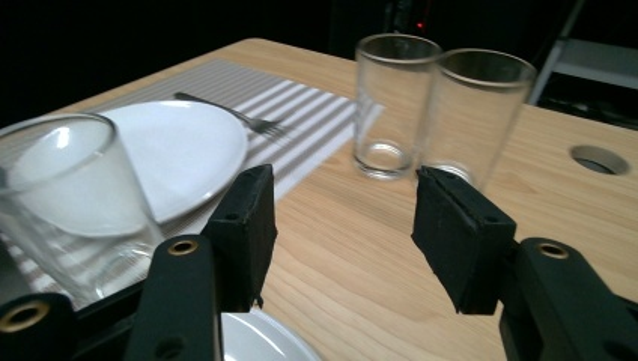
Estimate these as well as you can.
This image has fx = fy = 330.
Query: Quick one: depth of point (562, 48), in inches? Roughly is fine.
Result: That's 55 in.
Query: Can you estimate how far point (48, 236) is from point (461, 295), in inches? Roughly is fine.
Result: Around 7 in.
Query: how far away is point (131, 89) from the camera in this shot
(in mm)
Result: Looks like 446 mm.
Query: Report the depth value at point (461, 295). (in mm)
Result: Looks like 77 mm.
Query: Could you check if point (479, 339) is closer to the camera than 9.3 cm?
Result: no
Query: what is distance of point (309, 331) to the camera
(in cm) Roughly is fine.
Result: 19 cm from the camera.
